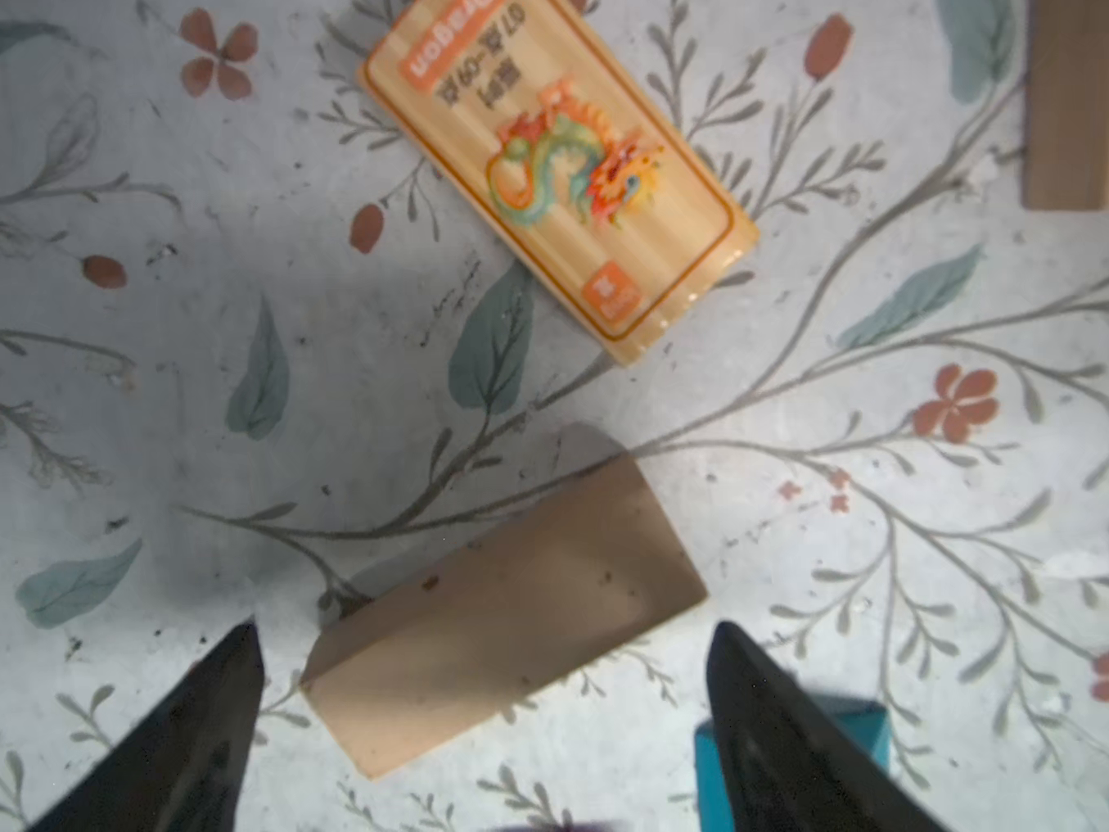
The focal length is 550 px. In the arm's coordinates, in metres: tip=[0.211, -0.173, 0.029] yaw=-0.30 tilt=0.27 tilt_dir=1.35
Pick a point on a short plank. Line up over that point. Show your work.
Short plank: pixel (506, 616)
Where the gripper would land: (479, 629)
Offset right in the image ≈ 0.004 m
Offset up in the image ≈ 0.002 m
Image right, in the arm's axes = (cos(yaw), sin(yaw)) = (cos(-0.30), sin(-0.30)) = (0.955, -0.296)
Image up, in the arm's axes = (-sin(yaw), cos(yaw)) = (0.296, 0.955)
Move = offset right · image right + offset up · image up = 0.004 · (0.955, -0.296) + 0.002 · (0.296, 0.955) = (0.004, 0.001) m
New position = tip + move = (0.211, -0.173) + (0.004, 0.001) = (0.215, -0.172) m
Length of the move = √(0.004² + 0.001²) = 0.004 m
Lined up to begin with (within 0.02 m)? 0.004 < 0.02, so yes
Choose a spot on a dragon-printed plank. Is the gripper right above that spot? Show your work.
Dragon-printed plank: pixel (555, 138)
Where the gripper would land: (479, 629)
Offset right in the image ≈ 0.012 m
Offset up in the image ≈ 0.079 m
Image right, in the arm's axes = (cos(yaw), sin(yaw)) = (cos(-0.30), sin(-0.30)) = (0.955, -0.296)
Image up, in the arm's axes = (-sin(yaw), cos(yaw)) = (0.296, 0.955)
Move = offset right · image right + offset up · image up = 0.012 · (0.955, -0.296) + 0.079 · (0.296, 0.955) = (0.035, 0.072) m
New position = tip + move = (0.211, -0.173) + (0.035, 0.072) = (0.246, -0.101) m
Length of the move = √(0.035² + 0.072²) = 0.080 m
Lined up (within 0.02 m)? 0.080 ≥ 0.02, so no
